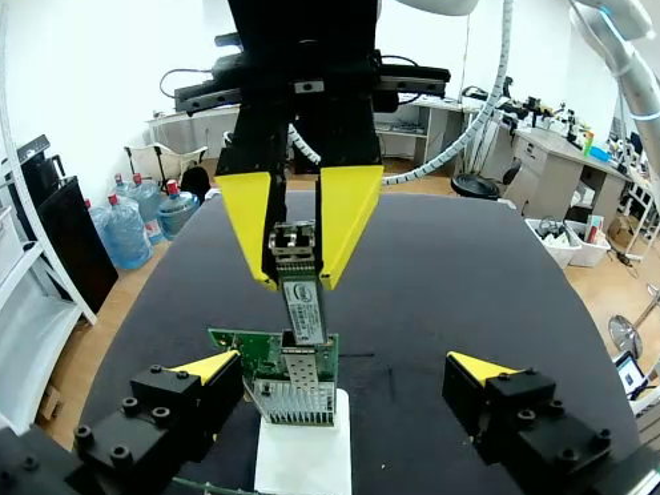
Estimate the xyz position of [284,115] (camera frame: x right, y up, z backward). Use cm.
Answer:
(-2.2, 6.1, -11.8)

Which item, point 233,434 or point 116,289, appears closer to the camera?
point 233,434

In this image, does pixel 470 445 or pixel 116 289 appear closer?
pixel 470 445

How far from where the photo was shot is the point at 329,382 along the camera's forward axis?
0.149 m

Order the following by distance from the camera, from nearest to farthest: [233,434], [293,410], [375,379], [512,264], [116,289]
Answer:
[293,410] → [233,434] → [375,379] → [512,264] → [116,289]

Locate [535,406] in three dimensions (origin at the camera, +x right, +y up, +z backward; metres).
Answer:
(0.060, -0.046, -0.055)

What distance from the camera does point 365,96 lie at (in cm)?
11.4

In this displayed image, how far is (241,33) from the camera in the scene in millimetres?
103

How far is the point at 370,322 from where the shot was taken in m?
0.315

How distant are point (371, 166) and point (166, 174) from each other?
6.661 feet

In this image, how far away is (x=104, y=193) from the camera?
64.26 inches

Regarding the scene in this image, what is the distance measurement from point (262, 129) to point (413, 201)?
479mm

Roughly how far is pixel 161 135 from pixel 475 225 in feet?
9.558

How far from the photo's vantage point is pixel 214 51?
219.3 cm

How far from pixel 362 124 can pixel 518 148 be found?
2035 millimetres

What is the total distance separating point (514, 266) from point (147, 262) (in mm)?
1883

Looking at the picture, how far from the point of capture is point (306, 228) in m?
0.089

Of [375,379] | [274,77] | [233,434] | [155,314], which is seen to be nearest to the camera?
[274,77]

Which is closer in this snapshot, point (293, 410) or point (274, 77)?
point (274, 77)

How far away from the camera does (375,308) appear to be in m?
0.332

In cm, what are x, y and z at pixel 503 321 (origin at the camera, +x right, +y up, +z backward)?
(22.4, -9.5, -30.4)

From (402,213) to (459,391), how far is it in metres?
0.448

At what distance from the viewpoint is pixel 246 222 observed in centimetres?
9.5
